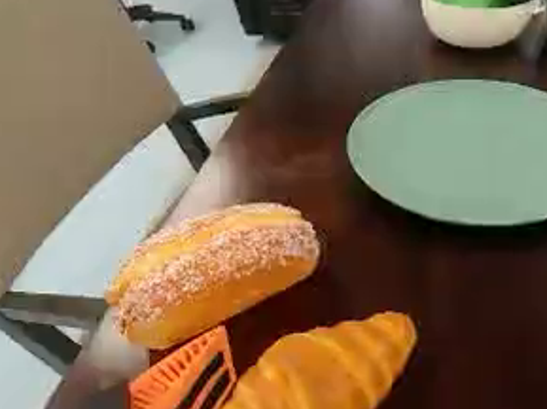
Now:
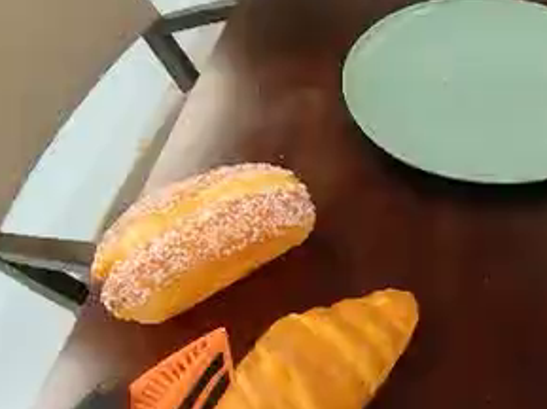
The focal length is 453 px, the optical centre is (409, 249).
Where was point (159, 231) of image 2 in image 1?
[176, 255]
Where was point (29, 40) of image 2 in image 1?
[65, 117]
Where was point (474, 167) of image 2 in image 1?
[467, 213]
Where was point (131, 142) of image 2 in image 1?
[141, 225]
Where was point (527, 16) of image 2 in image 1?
[511, 94]
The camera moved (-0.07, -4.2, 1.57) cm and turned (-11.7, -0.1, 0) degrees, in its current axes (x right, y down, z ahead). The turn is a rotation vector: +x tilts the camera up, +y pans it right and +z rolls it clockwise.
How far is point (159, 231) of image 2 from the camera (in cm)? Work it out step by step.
Same point in image 1: (176, 255)
Lens distortion: small
Without the rotation = (176, 255) rotated by (11.7, 0.1, 0) degrees = (173, 161)
Parallax in y = 161 - 231 = -70 px
Pixels from centre = 161 - 249 = -88 px
Depth = (focal length × move down - pixels from centre × move ahead) / parallax = (453 × (-4.2) - (-88) × 1.57) / (-70) = (-1902.6 - (-138.16)) / (-70) = -1764.44 / (-70) = 25.2 cm
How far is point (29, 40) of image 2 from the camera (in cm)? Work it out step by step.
Same point in image 1: (65, 117)
Lens distortion: too large to triangulate
Depth by eye ≈ 52.6 cm
